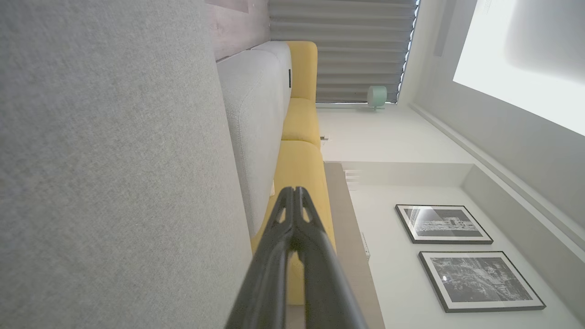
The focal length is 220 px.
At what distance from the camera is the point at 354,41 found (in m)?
3.263

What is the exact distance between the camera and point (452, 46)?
2.755m

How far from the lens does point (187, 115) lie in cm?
23.6

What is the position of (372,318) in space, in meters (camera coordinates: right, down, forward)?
(0.351, 0.628, 0.958)

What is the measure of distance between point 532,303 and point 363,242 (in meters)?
1.105

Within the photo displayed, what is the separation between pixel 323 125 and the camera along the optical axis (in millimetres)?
2920

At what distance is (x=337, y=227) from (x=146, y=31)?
140.1cm

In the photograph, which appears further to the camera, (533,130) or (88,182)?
(533,130)

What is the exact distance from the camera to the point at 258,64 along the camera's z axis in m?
1.029

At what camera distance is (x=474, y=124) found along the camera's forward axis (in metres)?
2.384

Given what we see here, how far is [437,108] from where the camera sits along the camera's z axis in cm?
302.1

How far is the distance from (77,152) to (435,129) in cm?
338.4

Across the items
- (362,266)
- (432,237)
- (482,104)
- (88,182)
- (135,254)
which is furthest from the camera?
(482,104)

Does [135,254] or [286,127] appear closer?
[135,254]

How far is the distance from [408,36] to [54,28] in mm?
4092

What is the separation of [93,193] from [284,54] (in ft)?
6.647

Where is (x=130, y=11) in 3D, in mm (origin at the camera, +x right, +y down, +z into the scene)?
(-118, -119, 156)

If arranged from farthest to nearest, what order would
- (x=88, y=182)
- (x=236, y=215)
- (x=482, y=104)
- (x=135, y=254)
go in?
(x=482, y=104)
(x=236, y=215)
(x=135, y=254)
(x=88, y=182)

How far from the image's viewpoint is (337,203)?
5.375 ft

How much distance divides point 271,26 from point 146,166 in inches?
146.17

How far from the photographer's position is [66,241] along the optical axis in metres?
0.116

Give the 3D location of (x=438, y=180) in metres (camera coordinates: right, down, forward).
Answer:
(1.466, 0.062, 2.213)

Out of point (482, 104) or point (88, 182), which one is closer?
point (88, 182)
